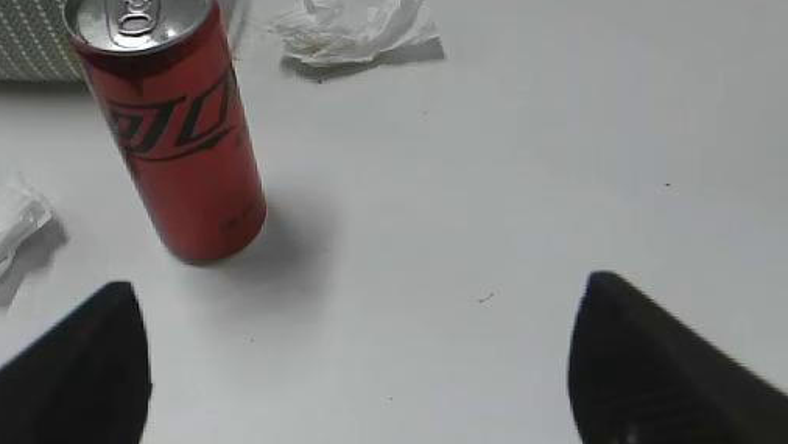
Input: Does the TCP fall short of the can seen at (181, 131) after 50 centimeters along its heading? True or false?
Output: false
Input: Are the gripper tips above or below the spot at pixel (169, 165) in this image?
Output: The gripper tips appear below the spot at pixel (169, 165) in the image.
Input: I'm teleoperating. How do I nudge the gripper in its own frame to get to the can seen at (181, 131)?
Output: It's 7.0 centimeters to the left, 3.6 centimeters down and 19.0 centimeters forward in the gripper's frame.
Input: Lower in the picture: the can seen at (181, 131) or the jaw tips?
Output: In the picture, the jaw tips appear lower than the can seen at (181, 131).
